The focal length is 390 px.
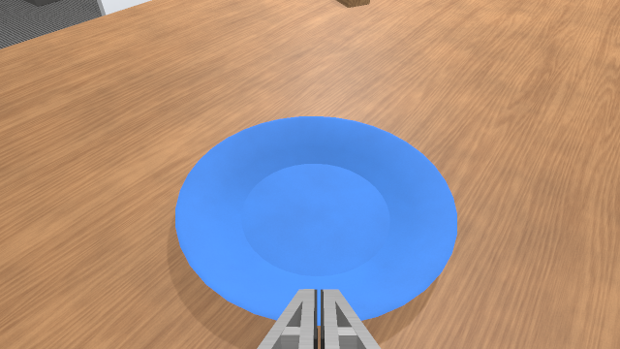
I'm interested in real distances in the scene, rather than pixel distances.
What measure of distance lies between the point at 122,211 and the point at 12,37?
2.679 meters

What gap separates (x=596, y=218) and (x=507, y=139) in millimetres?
93

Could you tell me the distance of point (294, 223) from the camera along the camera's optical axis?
0.251 m

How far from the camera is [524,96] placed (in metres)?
0.380

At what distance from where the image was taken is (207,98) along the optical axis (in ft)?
1.208

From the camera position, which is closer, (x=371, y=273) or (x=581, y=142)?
(x=371, y=273)

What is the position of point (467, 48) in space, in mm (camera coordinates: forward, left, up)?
(457, -186, 149)

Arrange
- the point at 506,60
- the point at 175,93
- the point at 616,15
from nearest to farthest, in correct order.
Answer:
the point at 175,93
the point at 506,60
the point at 616,15

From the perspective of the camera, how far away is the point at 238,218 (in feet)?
0.829

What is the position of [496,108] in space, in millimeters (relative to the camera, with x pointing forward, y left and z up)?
(364, -176, 63)

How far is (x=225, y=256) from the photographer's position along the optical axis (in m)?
0.221

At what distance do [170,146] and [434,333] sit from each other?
0.773ft

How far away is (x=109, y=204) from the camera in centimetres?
26.7

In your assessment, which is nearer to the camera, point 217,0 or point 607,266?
point 607,266

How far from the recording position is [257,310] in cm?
18.8

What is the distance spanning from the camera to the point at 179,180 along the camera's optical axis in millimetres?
285

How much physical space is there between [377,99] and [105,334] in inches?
11.34
